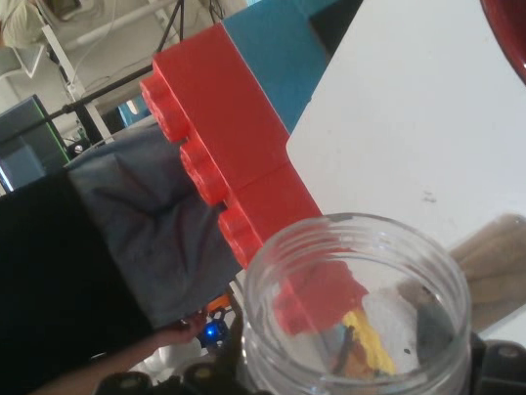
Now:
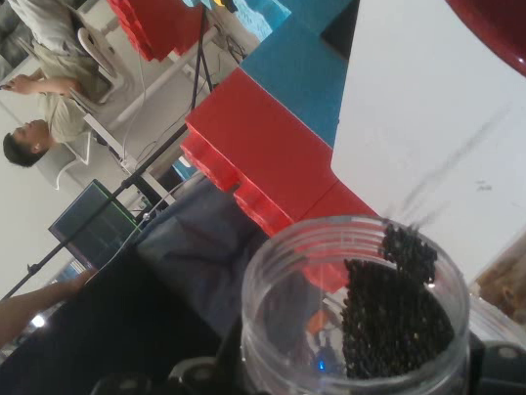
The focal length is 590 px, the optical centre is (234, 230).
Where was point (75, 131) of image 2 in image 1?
[28, 39]
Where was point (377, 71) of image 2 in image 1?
[367, 59]
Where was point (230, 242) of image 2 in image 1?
[162, 195]
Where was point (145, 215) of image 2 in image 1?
[77, 147]
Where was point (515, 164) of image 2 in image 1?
[467, 184]
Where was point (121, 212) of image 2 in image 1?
[54, 137]
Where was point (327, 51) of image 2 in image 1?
[311, 36]
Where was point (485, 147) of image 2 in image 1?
[444, 160]
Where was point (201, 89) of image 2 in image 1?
[171, 39]
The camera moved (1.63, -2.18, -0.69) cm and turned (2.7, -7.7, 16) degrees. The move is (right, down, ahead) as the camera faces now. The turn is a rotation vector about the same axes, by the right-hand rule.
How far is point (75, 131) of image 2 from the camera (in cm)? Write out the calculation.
Match in image 1: (28, 39)
Lens distortion: small
Without the rotation = (28, 39) rotated by (-2.7, 7.7, -16) degrees = (76, 126)
Parallax in y = 126 - 131 = -5 px, too small to triangulate
Depth ~ 286.5 cm
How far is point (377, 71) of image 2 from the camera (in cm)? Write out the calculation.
Match in image 1: (367, 59)
Lens distortion: small
Without the rotation = (367, 59) rotated by (-2.7, 7.7, -16) degrees = (399, 42)
Parallax in y = 42 - 71 = -29 px
Pixels from centre = 42 - 230 = -188 px
Depth = (focal length * move down - pixels from centre * move ahead) / parallax = (590 * (-2.18) - (-188) * (-0.69)) / (-29) = (-1286.2 - 129.72) / (-29) = -1415.92 / (-29) = 48.8 cm
